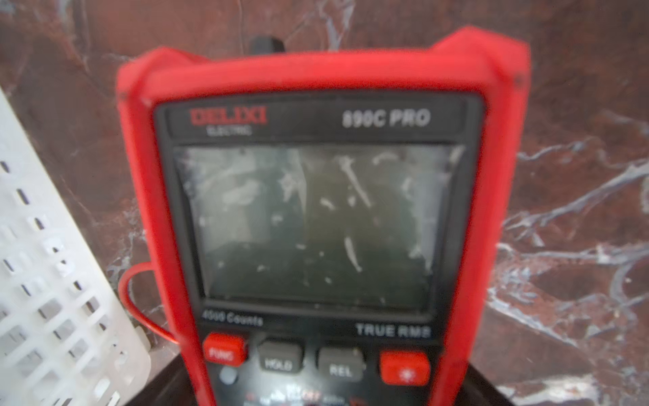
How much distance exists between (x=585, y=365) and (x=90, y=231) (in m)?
0.26

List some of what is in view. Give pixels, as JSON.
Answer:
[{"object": "red multimeter", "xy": [316, 211]}, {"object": "basket wall", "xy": [42, 299]}]

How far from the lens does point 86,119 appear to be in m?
0.10

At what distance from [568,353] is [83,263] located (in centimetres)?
23.6

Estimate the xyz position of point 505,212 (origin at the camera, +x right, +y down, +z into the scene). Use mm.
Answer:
(76, 3, 91)

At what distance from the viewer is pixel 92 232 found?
11.9 cm

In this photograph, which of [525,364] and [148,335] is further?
[148,335]

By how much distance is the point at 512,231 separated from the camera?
9.4 cm

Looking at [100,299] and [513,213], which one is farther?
[100,299]

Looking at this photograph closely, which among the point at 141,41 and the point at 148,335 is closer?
the point at 141,41

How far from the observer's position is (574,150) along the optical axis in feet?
0.27

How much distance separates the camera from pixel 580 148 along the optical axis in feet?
0.27

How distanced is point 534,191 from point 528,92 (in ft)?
0.11

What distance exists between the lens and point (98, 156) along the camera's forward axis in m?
0.10

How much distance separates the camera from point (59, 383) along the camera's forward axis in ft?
0.29

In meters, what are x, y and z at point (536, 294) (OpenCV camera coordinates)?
(0.098, 0.038, 0.101)

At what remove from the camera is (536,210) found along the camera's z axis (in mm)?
90

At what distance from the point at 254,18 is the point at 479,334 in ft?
0.53
